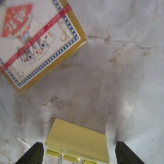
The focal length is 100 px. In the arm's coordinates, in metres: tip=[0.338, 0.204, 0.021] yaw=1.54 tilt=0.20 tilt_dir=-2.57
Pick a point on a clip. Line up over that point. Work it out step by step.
Clip: at (76, 137)
Where the gripper would land: (81, 141)
Error right in the image ≈ -0.002 m
Error up in the image ≈ 0.016 m
Image right, in the arm's axes = (cos(yaw), sin(yaw)) = (cos(1.54), sin(1.54)) = (0.031, 1.000)
Image up, in the arm's axes = (-sin(yaw), cos(yaw)) = (-1.000, 0.031)
Move = error right · image right + error up · image up = -0.002 · (0.031, 1.000) + 0.016 · (-1.000, 0.031) = (-0.016, -0.002) m
New position = tip + move = (0.338, 0.204) + (-0.016, -0.002) = (0.322, 0.202) m
Distance to move = √((-0.016)² + (-0.002)²) = 0.016 m
Lined up already (within 0.02 m)? 0.016 < 0.02, so yes
